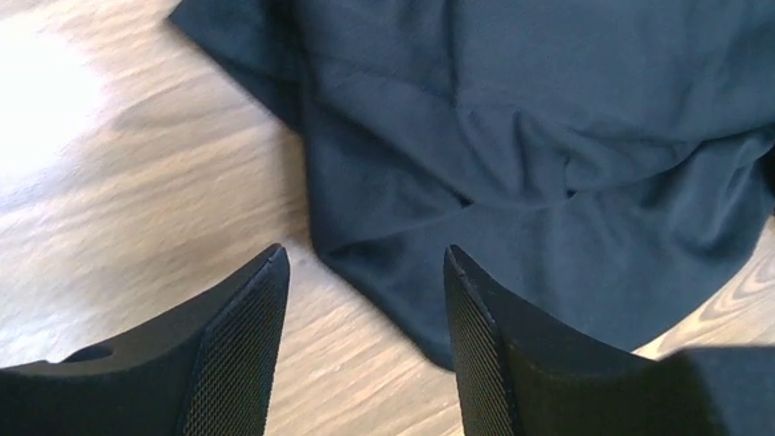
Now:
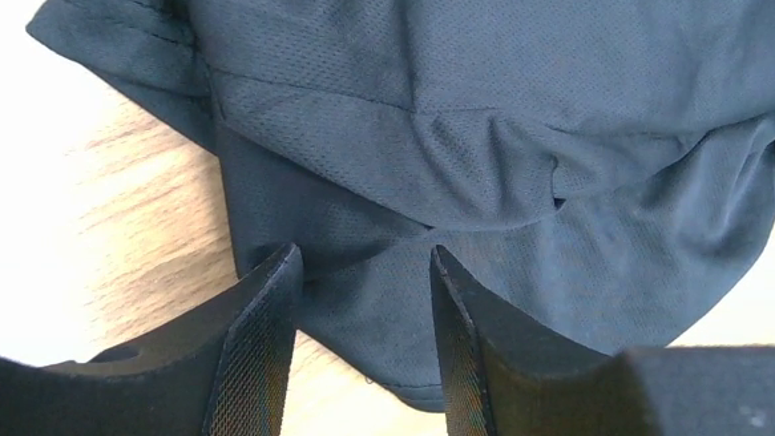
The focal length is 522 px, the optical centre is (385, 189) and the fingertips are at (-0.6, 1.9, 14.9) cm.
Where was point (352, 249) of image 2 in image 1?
[398, 217]
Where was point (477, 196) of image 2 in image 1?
[504, 177]
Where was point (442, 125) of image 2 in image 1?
[476, 117]
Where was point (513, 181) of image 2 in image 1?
[533, 169]
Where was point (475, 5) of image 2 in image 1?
[506, 23]
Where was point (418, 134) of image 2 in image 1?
[458, 122]
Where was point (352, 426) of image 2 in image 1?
[387, 378]
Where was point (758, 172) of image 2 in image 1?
[747, 186]
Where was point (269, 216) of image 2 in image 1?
[340, 181]
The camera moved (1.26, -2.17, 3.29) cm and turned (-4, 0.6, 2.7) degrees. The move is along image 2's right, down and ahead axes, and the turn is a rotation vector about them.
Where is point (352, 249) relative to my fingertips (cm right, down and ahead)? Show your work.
In image 1: (398, 217)
Lens distortion: small
Corrected for the turn = (398, 217) rotated by (4, -0.6, -2.7) degrees = (393, 180)
Parallax in y = 180 - 249 = -69 px
Pixels from centre = 180 - 189 = -9 px
Depth = (focal length * move down - pixels from centre * move ahead) / parallax = (522 * (-2.17) - (-9) * 3.29) / (-69) = (-1132.74 - (-29.61)) / (-69) = -1103.13 / (-69) = 16.0 cm
Right of the camera = (x - centre x) * depth / focal length = (352 - 385) * 16.0 / 522 = -1.0 cm
Down from the camera = (y - centre y) * depth / focal length = (249 - 189) * 16.0 / 522 = 1.8 cm
Offset = (right, down, depth) - fingertips = (-1.0, 1.8, 16.0) - (-0.6, 1.9, 14.9) = (-0.4, -0.1, 1.1) cm
Between the fingers? maybe
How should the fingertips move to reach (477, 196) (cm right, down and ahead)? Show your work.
In image 1: (504, 177)
Lens distortion: small
Corrected for the turn = (504, 177) rotated by (4, -0.6, -2.7) degrees = (497, 135)
Parallax in y = 135 - 196 = -61 px
Pixels from centre = 135 - 189 = -54 px
Depth = (focal length * move down - pixels from centre * move ahead) / parallax = (522 * (-2.17) - (-54) * 3.29) / (-61) = (-1132.74 - (-177.66)) / (-61) = -955.08 / (-61) = 15.7 cm
Right of the camera = (x - centre x) * depth / focal length = (477 - 385) * 15.7 / 522 = 2.8 cm
Down from the camera = (y - centre y) * depth / focal length = (196 - 189) * 15.7 / 522 = 0.2 cm
Offset = (right, down, depth) - fingertips = (2.8, 0.2, 15.7) - (-0.6, 1.9, 14.9) = (3.4, -1.7, 0.8) cm
Between the fingers? no
